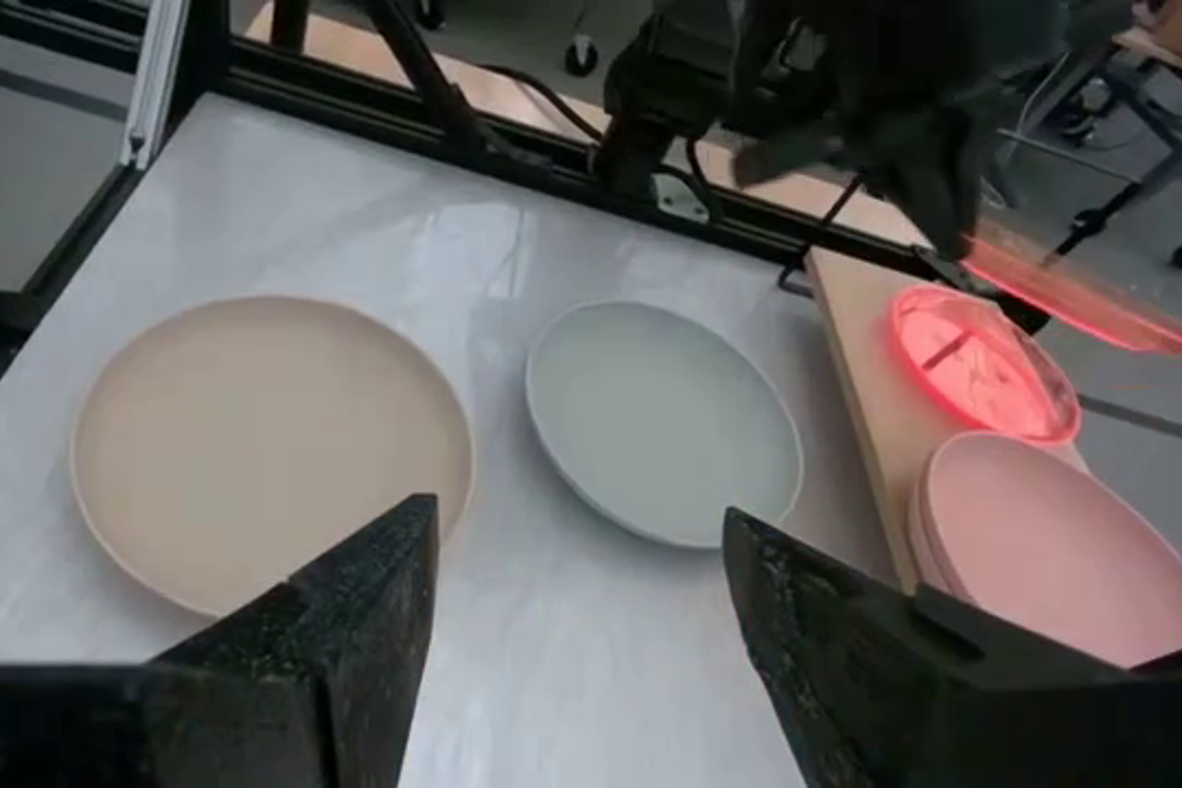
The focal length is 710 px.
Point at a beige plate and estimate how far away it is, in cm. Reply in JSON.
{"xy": [272, 416], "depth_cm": 39.0}
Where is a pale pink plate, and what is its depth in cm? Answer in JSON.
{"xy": [1051, 554], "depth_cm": 44.1}
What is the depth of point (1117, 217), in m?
2.972
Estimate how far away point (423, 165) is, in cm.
57.8
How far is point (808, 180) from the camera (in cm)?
74.8
